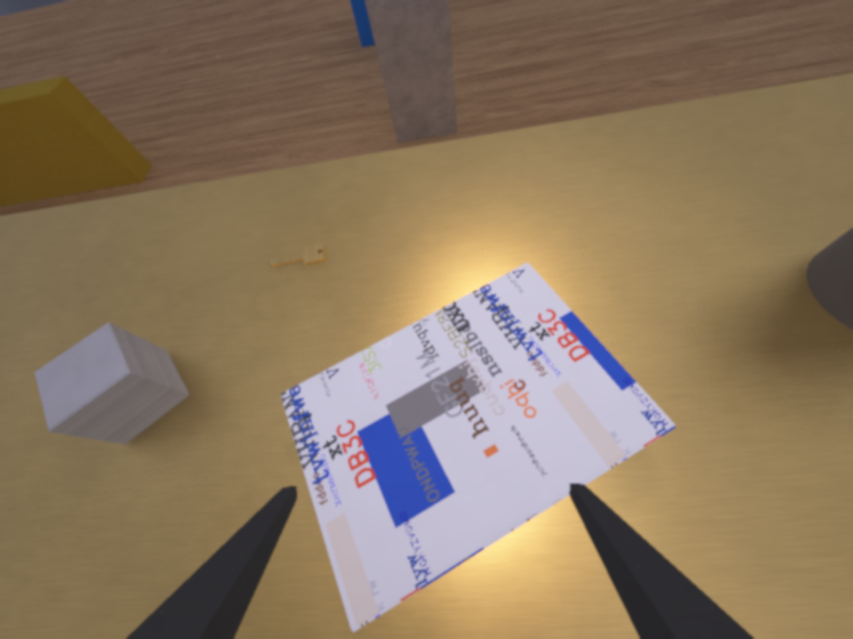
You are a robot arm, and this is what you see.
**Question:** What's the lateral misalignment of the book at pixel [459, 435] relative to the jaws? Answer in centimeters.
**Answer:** 1.4 cm to the right.

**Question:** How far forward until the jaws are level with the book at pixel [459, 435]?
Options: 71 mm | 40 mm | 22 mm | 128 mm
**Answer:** 40 mm

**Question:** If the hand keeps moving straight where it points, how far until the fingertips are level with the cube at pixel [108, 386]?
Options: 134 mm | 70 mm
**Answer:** 70 mm

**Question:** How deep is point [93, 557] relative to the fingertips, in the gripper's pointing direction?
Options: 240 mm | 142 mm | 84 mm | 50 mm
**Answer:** 50 mm

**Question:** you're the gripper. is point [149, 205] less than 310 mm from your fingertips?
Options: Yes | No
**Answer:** No

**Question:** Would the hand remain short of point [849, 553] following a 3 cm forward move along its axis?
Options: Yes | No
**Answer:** No

